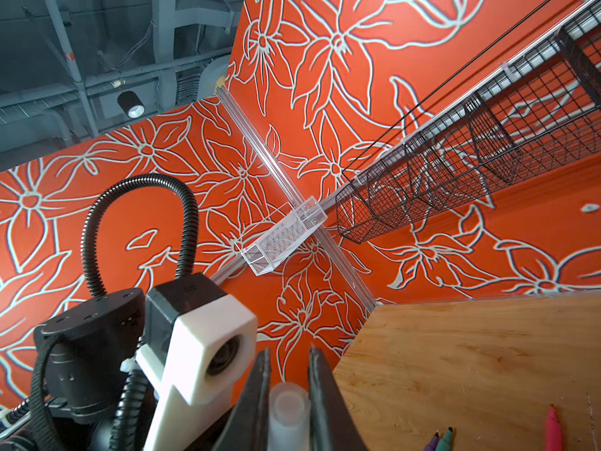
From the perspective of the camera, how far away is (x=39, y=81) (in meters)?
1.789

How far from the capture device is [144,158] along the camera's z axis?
0.737 meters

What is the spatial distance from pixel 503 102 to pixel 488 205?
19.6cm

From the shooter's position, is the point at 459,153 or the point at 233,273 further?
the point at 233,273

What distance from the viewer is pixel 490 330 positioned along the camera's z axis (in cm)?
54.2

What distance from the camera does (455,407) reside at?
1.517 ft

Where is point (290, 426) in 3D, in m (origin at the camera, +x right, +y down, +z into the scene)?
(-0.003, 0.046, 0.063)

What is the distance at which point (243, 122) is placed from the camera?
0.920 metres

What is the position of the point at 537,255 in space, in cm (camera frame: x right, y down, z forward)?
(47.7, 5.6, 53.2)

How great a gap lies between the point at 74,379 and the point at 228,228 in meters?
0.666

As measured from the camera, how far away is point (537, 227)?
508 millimetres

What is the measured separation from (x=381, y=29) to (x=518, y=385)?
638 mm

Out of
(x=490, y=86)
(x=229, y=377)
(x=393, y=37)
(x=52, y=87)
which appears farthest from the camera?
(x=52, y=87)

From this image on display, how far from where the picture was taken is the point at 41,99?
1.772m

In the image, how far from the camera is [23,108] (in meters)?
1.730

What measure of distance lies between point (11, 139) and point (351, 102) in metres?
2.766
